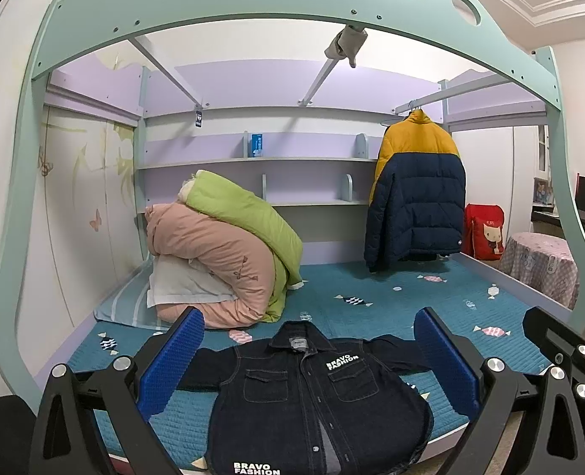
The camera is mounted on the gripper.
range to the yellow-and-navy puffer coat ... 1.2 m
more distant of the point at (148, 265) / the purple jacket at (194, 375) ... not in frame
pixel of the dark denim jacket ... (309, 403)
pixel of the teal bed ... (394, 298)
